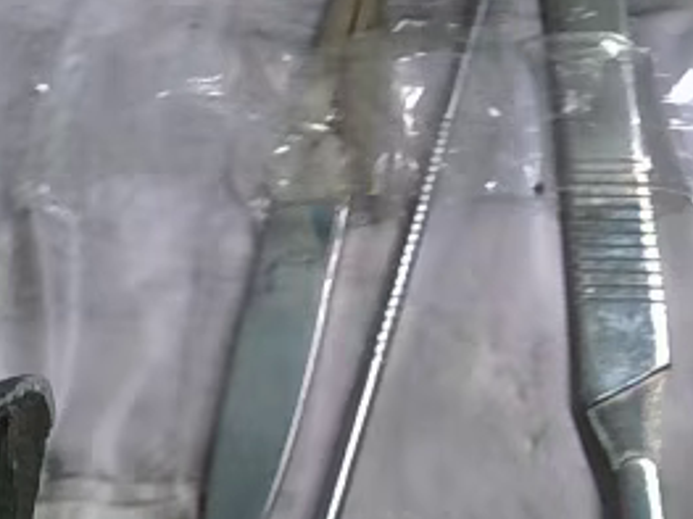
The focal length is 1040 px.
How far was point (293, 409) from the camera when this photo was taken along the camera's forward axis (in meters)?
0.10

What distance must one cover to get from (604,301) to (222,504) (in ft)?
0.15

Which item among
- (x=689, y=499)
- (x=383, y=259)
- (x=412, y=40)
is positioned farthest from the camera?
(x=412, y=40)

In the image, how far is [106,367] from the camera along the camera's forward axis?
106 mm

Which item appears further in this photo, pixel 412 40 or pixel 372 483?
pixel 412 40

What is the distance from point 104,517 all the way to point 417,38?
7.9 cm

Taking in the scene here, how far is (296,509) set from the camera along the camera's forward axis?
0.316 ft

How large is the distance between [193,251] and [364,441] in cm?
3.1

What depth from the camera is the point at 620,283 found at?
0.368 feet

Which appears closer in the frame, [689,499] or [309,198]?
[689,499]

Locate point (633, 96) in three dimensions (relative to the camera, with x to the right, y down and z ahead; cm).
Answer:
(3.6, -2.0, 13.2)

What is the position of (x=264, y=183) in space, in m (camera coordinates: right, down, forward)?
(-0.010, -0.009, 0.124)

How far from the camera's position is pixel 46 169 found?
123 mm

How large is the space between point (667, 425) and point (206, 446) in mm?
45

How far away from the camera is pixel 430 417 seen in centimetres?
10.3

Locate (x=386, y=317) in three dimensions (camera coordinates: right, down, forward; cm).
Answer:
(0.4, 0.6, 11.1)

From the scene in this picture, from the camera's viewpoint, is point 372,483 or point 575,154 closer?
point 372,483

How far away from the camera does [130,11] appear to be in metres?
0.15

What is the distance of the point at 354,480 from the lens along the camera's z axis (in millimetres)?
98

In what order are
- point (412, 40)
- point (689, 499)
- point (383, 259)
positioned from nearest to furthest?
point (689, 499)
point (383, 259)
point (412, 40)

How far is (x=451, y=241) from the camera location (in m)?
0.12

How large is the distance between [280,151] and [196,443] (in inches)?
1.66
